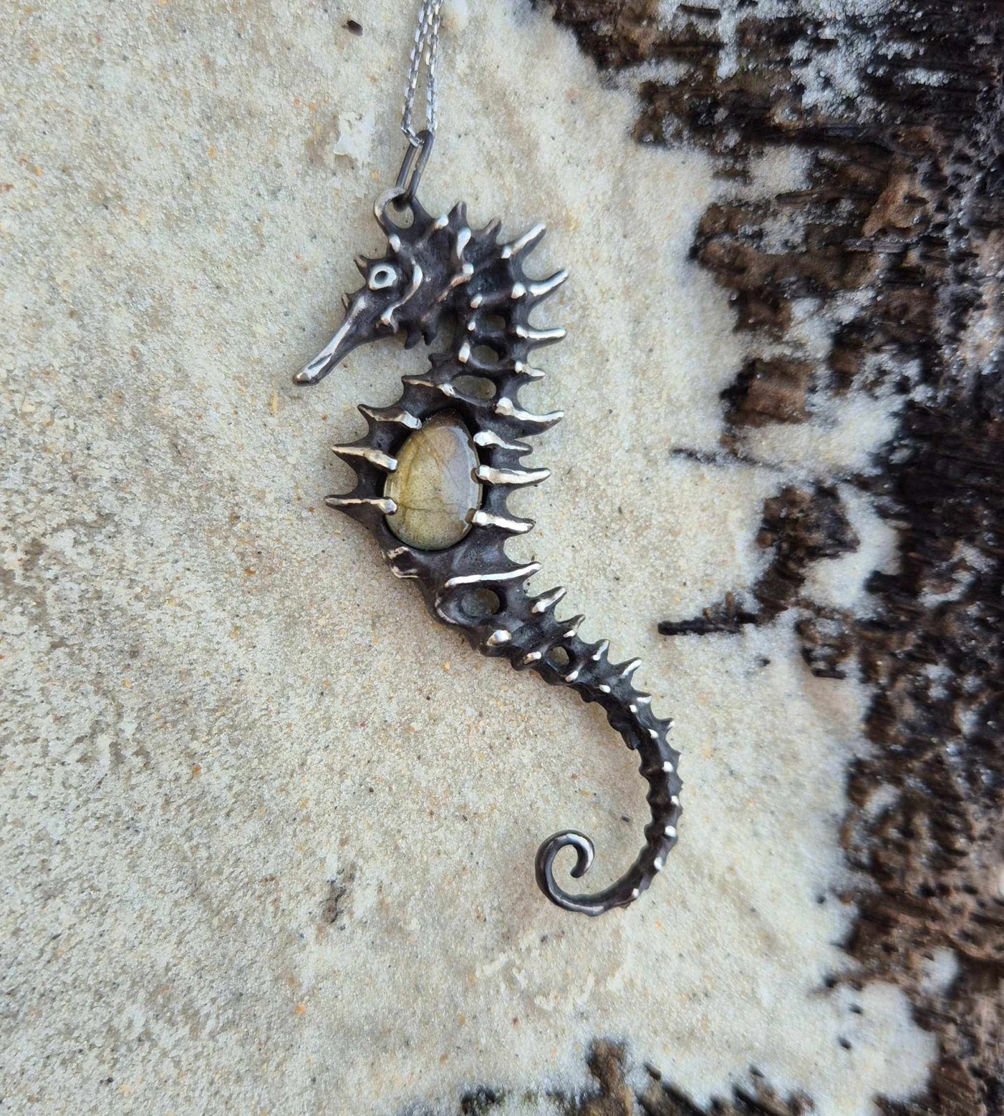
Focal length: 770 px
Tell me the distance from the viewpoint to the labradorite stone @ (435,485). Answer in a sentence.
The labradorite stone @ (435,485) appears at a camera distance of 7.6 cm.
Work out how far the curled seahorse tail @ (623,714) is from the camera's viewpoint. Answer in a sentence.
The curled seahorse tail @ (623,714) is at a depth of 8.0 cm.
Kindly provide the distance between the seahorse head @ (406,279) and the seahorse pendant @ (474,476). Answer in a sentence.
The segment joining the seahorse head @ (406,279) and the seahorse pendant @ (474,476) has a length of 2.0 cm.
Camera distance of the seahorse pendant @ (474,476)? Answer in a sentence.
In camera coordinates, the seahorse pendant @ (474,476) has a depth of 7.6 cm.
